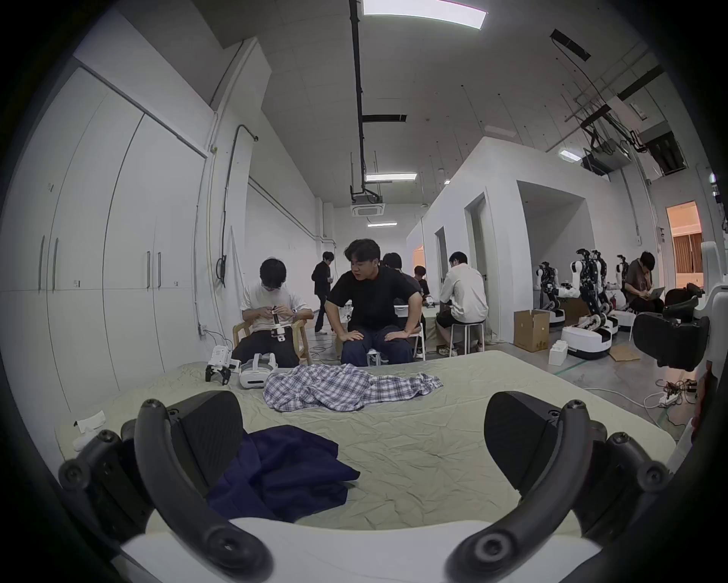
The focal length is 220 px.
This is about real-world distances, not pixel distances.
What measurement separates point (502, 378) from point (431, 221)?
5.708 metres

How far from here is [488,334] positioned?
2.641 m

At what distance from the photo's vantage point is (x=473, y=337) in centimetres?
235.7

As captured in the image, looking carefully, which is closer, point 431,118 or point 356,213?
point 431,118

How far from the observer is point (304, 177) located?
728.6cm

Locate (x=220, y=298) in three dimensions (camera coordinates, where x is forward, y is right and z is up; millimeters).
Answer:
(1968, -1519, -65)

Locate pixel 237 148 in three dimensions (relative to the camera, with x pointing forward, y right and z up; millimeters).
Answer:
(2084, -1656, 1884)

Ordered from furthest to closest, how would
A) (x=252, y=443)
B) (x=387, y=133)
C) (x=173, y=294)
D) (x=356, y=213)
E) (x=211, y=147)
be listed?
(x=356, y=213) → (x=387, y=133) → (x=211, y=147) → (x=173, y=294) → (x=252, y=443)

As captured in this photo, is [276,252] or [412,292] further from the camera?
[276,252]

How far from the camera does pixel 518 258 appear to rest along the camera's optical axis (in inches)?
95.88

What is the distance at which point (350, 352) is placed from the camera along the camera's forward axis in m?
1.324

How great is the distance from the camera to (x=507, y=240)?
2.469m

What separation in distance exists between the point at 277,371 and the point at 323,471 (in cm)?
77.9

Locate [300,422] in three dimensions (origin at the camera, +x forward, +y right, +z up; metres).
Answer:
(0.604, -0.206, -0.426)

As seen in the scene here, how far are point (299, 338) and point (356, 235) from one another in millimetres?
8100

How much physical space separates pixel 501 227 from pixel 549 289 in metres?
1.096

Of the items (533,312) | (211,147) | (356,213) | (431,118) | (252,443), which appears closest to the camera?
(252,443)

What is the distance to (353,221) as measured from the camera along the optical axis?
30.616ft

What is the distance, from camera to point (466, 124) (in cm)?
439.7

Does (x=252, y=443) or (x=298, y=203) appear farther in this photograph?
(x=298, y=203)

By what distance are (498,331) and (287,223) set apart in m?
5.837

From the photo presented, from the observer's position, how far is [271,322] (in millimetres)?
1614

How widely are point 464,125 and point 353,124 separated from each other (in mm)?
3145
